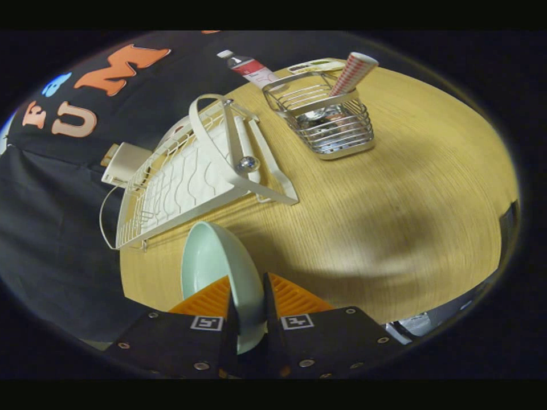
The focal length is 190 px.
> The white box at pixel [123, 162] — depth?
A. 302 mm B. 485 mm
B.
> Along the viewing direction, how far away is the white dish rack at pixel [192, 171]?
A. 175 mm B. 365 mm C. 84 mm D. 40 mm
B.
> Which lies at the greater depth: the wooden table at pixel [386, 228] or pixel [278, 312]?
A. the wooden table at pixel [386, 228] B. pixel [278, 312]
A.
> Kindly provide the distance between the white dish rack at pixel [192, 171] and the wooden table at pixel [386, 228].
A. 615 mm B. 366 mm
B.
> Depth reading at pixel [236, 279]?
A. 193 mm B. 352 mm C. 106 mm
C.
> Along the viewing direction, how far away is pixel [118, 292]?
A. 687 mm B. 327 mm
A.
